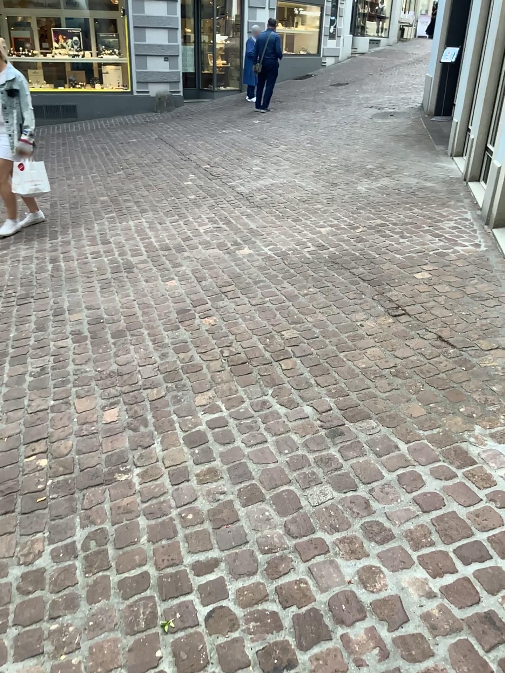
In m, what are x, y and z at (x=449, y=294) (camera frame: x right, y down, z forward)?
(1.17, -0.20, 3.30)

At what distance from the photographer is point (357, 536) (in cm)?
176

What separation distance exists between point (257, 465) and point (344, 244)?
246cm

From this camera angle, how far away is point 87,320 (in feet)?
11.2

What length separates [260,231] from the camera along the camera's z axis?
460 cm

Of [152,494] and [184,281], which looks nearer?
[152,494]

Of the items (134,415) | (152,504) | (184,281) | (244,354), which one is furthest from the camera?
(184,281)

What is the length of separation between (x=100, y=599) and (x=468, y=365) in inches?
72.6

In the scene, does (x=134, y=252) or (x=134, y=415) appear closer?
(x=134, y=415)

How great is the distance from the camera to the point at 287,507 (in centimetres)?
190

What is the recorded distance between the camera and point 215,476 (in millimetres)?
2078

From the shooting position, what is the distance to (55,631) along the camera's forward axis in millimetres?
1588

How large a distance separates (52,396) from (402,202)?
11.6 feet

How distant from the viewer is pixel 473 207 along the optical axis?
4.71 metres

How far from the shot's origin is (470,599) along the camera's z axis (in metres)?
1.55

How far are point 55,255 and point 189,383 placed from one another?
8.23ft

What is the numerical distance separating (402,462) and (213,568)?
78cm

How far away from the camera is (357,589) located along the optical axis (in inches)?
63.1

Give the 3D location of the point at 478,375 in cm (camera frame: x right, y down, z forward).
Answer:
(102, 21, 252)

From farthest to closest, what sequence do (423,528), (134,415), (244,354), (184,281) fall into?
1. (184,281)
2. (244,354)
3. (134,415)
4. (423,528)

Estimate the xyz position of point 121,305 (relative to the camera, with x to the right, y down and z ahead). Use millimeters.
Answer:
(-834, -155, 3594)

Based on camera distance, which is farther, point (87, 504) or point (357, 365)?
point (357, 365)

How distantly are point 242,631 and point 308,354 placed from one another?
4.87 feet
